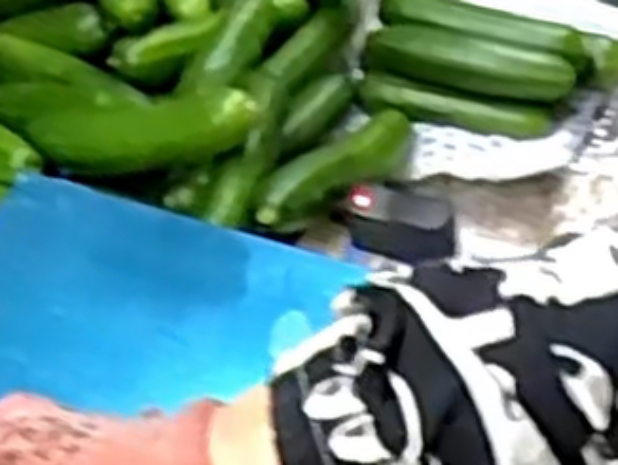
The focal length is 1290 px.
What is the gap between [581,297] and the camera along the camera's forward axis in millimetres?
310

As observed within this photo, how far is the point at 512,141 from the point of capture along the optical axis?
0.711m

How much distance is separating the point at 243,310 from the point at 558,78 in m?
0.308

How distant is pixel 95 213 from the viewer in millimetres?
504

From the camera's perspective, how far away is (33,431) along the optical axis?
34.2 cm

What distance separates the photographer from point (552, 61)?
70.0 cm

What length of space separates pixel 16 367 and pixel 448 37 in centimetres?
34.8

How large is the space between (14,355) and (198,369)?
6.9 centimetres

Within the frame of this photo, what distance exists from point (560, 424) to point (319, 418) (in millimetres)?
58

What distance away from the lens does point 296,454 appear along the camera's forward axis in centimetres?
30.8

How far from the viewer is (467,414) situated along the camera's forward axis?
29.8 centimetres

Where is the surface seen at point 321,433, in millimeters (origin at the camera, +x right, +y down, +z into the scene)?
(3, 48, 308)

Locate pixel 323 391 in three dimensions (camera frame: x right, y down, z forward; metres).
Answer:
(0.003, 0.039, 0.313)

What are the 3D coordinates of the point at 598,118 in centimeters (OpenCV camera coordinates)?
(16.7, -6.6, 74.3)

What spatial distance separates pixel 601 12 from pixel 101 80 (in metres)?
0.292

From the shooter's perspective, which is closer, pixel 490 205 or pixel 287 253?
pixel 287 253

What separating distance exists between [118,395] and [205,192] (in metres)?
0.231

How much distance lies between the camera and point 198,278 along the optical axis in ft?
1.571

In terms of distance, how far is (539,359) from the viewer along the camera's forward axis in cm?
30.4
